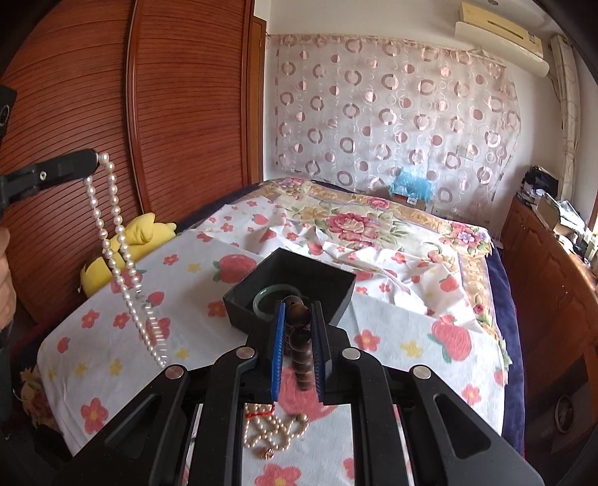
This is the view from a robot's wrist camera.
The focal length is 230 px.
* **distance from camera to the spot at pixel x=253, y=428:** 7.2 in.
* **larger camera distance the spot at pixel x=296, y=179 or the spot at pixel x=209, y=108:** The spot at pixel x=296, y=179.
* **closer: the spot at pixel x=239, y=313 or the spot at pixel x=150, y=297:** The spot at pixel x=239, y=313.
